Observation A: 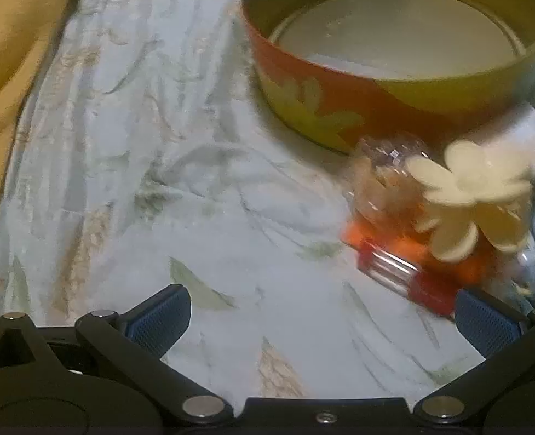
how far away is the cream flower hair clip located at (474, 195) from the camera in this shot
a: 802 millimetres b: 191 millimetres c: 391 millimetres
b: 191 millimetres

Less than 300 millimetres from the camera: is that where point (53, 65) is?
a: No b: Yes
a: No

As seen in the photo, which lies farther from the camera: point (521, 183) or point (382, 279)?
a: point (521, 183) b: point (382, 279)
b: point (382, 279)

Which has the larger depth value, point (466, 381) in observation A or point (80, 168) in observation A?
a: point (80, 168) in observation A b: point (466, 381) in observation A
a: point (80, 168) in observation A

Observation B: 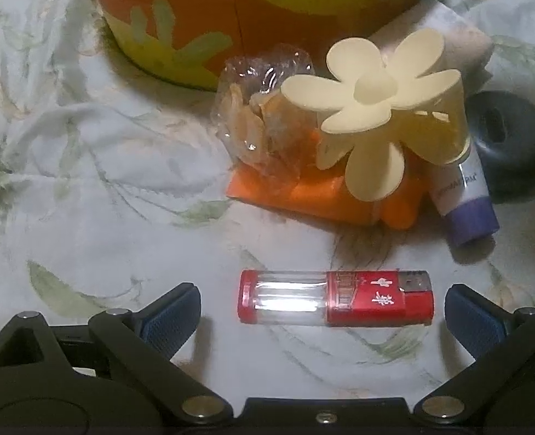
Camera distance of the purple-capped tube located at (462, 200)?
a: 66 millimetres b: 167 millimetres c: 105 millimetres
b: 167 millimetres

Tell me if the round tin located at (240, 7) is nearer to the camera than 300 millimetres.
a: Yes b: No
a: Yes

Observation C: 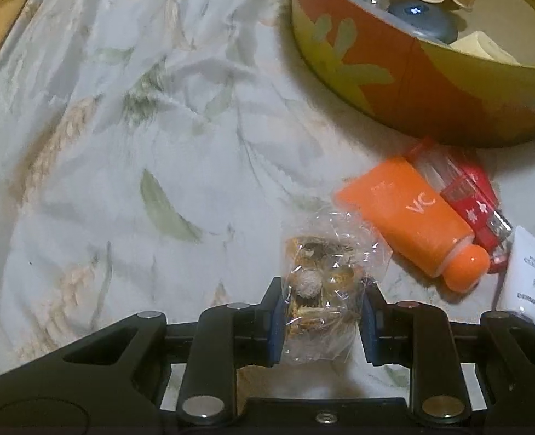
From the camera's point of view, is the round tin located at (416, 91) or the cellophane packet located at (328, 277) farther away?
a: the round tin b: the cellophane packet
a: the round tin

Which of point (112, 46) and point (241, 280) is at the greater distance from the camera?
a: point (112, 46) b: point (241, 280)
a: point (112, 46)

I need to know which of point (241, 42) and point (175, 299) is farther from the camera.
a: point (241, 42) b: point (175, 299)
a: point (241, 42)

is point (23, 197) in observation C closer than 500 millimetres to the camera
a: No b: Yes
b: Yes

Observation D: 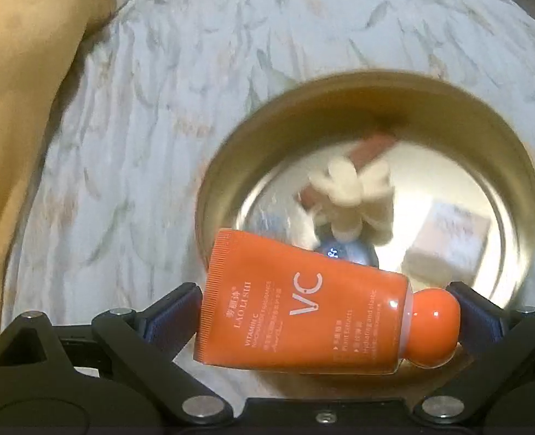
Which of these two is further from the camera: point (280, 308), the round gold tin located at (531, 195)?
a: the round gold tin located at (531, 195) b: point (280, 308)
a: the round gold tin located at (531, 195)

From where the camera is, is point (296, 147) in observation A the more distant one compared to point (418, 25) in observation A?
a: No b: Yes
a: No

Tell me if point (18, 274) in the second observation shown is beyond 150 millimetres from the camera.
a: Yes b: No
a: Yes

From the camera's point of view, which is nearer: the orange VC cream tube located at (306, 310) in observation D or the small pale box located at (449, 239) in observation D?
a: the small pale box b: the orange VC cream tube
b: the orange VC cream tube

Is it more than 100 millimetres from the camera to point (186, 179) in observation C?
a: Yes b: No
a: Yes

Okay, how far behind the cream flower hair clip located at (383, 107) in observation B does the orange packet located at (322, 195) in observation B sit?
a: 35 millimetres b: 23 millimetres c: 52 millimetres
a: 35 millimetres

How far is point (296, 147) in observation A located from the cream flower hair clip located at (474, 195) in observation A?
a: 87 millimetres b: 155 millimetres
b: 155 millimetres

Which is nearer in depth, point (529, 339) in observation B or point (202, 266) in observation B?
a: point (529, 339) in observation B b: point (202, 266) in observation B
a: point (529, 339) in observation B

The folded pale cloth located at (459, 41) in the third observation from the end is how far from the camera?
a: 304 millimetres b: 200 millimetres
b: 200 millimetres

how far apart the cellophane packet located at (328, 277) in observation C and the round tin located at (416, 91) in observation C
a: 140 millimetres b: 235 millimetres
a: 140 millimetres

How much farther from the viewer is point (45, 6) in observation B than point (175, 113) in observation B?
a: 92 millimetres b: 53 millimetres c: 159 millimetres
b: 53 millimetres

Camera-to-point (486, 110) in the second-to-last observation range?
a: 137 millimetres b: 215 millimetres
b: 215 millimetres

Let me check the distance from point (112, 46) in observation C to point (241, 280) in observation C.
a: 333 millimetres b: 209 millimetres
b: 209 millimetres

